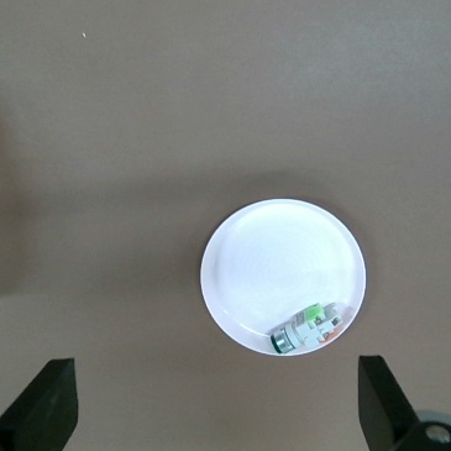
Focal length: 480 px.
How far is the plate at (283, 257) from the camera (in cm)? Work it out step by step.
Actual size ≈ 18.5 cm
Opposite edges: (200, 277), (365, 277)
Size in the image = 365 − 200 = 165 px
Distance = focal length × actual size / size in the image = 480 × 18.5 / 165 = 53.8 cm
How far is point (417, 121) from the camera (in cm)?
51.2
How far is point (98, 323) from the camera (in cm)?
58.1
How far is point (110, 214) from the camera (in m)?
0.556
